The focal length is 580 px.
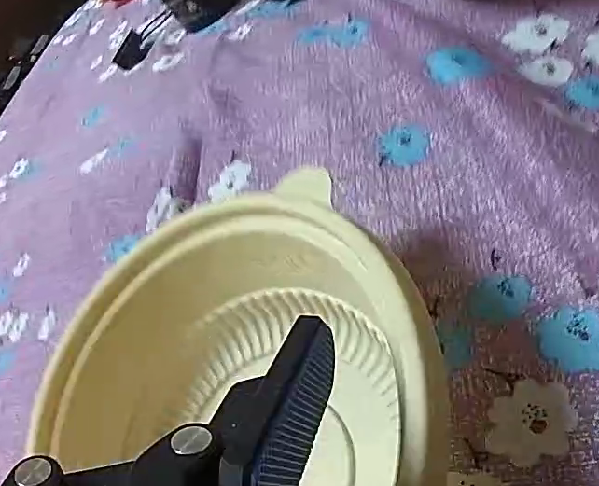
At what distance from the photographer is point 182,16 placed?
410 millimetres

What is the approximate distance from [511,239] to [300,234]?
6.6cm

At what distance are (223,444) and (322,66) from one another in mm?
228

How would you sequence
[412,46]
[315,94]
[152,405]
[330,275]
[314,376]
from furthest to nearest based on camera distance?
[315,94]
[412,46]
[152,405]
[330,275]
[314,376]

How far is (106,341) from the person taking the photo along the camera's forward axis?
194 millimetres

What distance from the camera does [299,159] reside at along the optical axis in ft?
0.823

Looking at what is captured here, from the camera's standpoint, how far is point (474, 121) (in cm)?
19.4

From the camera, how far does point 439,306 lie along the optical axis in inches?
6.83

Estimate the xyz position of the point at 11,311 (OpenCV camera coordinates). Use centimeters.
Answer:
(-19.5, 4.8, 34.6)

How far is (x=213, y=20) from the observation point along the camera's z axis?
0.409m

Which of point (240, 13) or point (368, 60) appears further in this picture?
point (240, 13)

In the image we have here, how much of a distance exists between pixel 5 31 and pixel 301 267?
1.669 metres

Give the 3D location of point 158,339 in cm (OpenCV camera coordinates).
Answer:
(-5.1, 3.4, 19.9)

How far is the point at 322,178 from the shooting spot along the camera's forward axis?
0.236m

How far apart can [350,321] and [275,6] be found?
266 millimetres

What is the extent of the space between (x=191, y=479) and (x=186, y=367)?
12.4 centimetres

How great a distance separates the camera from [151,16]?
509 mm

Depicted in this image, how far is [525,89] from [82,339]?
7.09 inches

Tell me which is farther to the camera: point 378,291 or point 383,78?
point 383,78

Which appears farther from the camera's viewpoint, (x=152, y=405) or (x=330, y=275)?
(x=152, y=405)

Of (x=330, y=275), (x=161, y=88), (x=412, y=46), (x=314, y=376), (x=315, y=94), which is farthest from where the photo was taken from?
(x=161, y=88)

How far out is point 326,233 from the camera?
0.501 feet

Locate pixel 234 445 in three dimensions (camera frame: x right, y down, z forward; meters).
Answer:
(-0.012, 0.031, 0.086)
